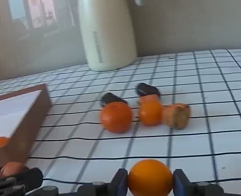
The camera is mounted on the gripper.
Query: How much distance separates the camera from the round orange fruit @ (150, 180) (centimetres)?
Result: 12.6 centimetres
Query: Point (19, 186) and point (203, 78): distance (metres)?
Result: 0.365 metres
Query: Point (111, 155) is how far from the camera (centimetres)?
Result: 25.5 centimetres
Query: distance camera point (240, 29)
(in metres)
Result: 0.543 metres
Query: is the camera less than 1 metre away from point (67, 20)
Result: yes
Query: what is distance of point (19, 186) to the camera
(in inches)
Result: 5.3 inches
